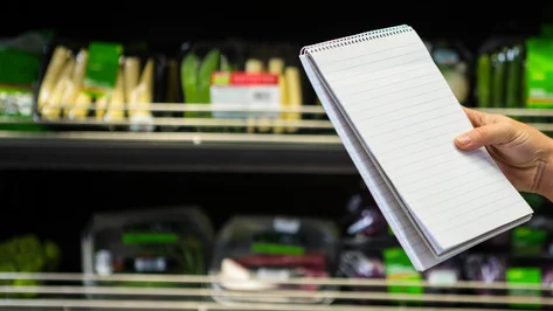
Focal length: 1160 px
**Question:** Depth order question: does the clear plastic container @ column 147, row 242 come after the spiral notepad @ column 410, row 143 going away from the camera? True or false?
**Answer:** True

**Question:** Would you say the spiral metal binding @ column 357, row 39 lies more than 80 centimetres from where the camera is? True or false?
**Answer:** True

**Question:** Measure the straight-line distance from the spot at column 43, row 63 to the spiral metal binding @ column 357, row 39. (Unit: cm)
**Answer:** Approximately 60.0 centimetres

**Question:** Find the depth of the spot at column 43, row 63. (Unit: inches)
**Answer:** Approximately 57.5 inches

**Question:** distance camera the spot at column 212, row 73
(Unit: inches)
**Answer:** Approximately 56.8 inches

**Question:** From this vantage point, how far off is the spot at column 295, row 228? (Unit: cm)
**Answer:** Approximately 150.8 centimetres

